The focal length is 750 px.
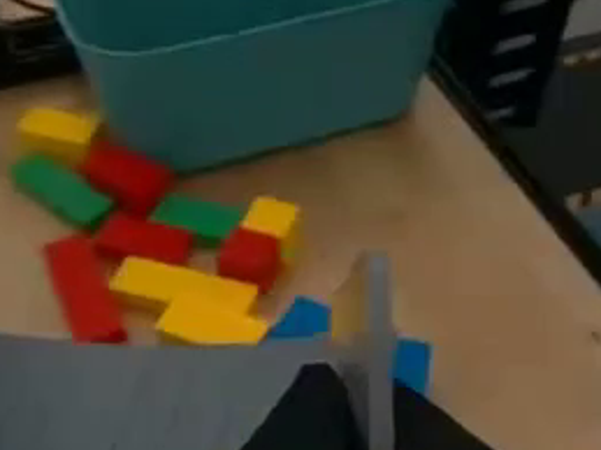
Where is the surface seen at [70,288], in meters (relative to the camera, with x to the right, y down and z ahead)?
(-0.148, 0.041, 0.479)

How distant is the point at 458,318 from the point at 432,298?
0.071 feet

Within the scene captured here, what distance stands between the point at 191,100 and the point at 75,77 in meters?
0.198

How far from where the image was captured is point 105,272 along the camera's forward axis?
0.502m

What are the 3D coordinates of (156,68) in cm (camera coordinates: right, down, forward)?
(-9.3, -10.0, 48.8)

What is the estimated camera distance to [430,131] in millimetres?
602

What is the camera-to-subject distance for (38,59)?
2.128 ft

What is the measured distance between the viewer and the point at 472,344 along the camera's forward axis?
18.05 inches

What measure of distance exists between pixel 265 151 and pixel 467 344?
0.223 m

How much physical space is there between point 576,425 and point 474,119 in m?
0.278

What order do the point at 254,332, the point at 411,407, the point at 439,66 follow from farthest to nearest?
the point at 439,66, the point at 254,332, the point at 411,407

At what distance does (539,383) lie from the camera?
43.8cm

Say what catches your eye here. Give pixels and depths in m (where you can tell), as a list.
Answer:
- teal tray (256, 10)
- blocks (151, 230): 0.514 m

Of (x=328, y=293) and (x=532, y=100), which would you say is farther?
(x=532, y=100)

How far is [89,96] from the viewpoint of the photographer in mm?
642

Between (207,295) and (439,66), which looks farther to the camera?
(439,66)

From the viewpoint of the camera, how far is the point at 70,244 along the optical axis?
50.6 cm

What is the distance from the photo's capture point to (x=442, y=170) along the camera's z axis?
571 millimetres
